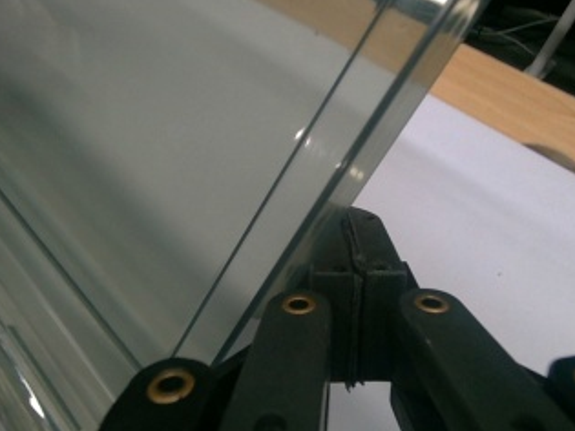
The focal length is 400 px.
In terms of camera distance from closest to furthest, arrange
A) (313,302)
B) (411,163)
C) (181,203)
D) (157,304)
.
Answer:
(313,302) < (157,304) < (181,203) < (411,163)

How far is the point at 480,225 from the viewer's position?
0.545 ft

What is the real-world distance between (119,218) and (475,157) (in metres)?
0.163

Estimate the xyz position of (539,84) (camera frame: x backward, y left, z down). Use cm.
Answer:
(-26.0, -17.1, -8.9)

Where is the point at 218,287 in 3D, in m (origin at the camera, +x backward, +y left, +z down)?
(-0.127, 0.022, 0.023)

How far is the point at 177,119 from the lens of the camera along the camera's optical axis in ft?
0.602

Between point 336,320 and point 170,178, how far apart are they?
112 millimetres

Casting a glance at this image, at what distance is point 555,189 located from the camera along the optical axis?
18.0 cm

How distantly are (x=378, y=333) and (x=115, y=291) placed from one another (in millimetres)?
93

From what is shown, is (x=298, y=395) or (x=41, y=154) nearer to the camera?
(x=298, y=395)

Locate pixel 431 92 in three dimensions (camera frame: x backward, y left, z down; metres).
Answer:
(-0.249, -0.092, -0.079)

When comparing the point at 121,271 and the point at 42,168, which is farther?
the point at 42,168

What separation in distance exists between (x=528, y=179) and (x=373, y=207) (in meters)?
0.080

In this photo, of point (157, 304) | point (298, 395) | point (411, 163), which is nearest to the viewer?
point (298, 395)

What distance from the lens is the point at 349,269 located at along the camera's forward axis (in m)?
0.080

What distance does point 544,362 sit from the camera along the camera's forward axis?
5.25 inches

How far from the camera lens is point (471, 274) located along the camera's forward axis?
0.500 ft

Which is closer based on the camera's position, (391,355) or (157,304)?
(391,355)

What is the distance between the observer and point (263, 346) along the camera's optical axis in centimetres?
6.1

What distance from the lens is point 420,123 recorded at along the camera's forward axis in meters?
0.201

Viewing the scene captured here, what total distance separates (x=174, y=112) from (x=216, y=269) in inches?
3.53

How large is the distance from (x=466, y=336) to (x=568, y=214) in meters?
0.150

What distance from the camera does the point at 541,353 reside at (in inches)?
5.34
